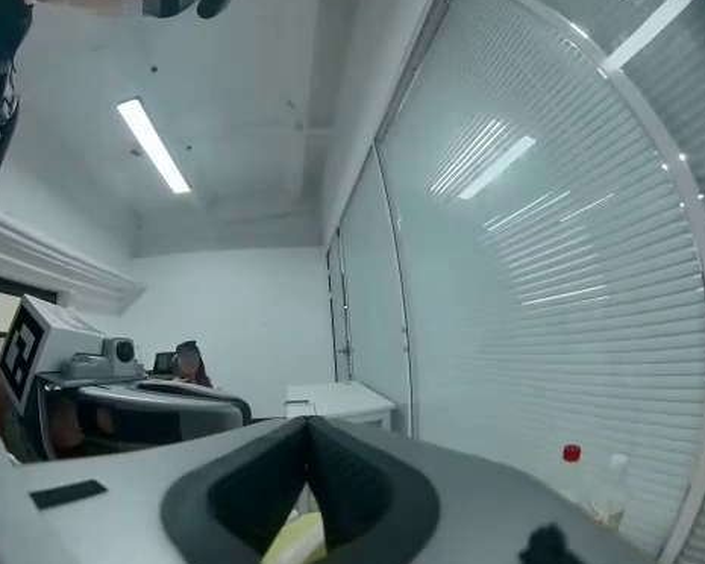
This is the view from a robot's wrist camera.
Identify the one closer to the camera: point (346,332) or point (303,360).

Point (346,332).

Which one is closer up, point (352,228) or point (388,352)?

Point (388,352).

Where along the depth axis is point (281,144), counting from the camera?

2.53 metres.

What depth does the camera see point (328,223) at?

3.00 metres.

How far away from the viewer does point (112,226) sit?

2.14 metres.

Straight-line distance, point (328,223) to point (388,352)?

2.10 metres.

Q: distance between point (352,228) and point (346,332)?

1.03 metres.

